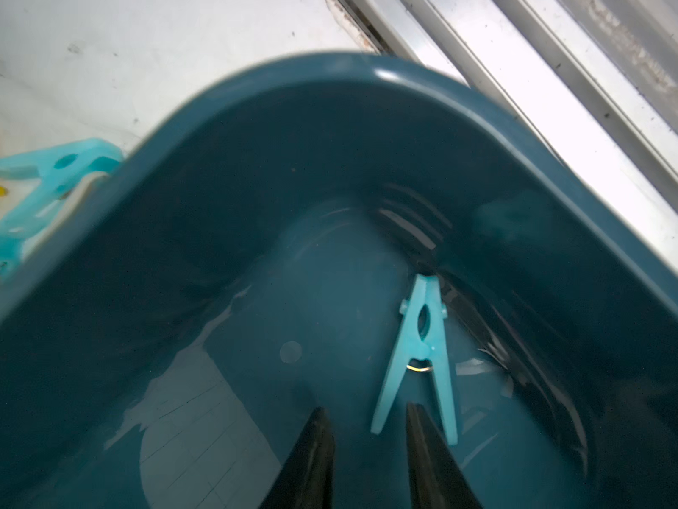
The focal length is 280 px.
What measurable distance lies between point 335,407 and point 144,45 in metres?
0.159

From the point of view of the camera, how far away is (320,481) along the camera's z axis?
0.242 ft

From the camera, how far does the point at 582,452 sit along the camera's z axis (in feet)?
0.305

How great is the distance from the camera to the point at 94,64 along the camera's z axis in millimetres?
129

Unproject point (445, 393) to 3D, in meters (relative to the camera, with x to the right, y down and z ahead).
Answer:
(0.037, 0.045, 0.096)

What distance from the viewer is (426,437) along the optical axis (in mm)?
75

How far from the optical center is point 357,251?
0.345ft

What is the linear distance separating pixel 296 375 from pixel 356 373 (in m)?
0.022

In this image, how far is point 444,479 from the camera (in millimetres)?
62

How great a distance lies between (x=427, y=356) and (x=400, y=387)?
1.5 centimetres

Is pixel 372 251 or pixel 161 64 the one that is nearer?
pixel 372 251

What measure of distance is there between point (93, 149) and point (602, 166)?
0.197 m

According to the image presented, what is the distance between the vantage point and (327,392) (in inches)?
4.14

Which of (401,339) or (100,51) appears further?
(100,51)

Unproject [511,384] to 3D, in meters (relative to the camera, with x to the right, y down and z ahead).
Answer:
(0.061, 0.043, 0.096)

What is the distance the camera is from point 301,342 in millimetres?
107

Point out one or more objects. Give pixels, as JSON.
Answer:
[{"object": "box", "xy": [338, 75]}]
